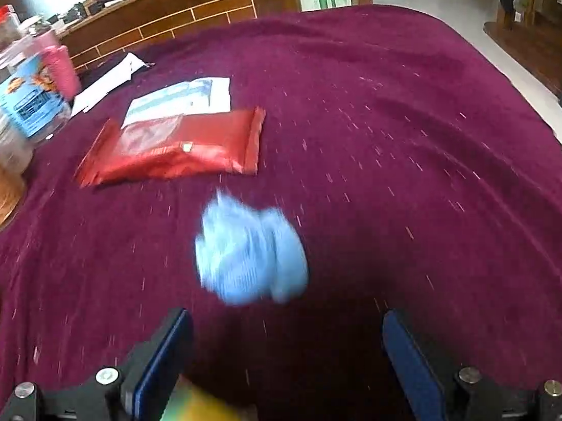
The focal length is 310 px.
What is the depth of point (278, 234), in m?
0.16
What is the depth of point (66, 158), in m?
0.30
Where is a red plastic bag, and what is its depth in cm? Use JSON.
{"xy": [172, 147], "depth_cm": 23.0}
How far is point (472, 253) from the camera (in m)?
0.16
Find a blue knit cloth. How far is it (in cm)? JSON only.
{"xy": [249, 253], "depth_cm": 14.8}
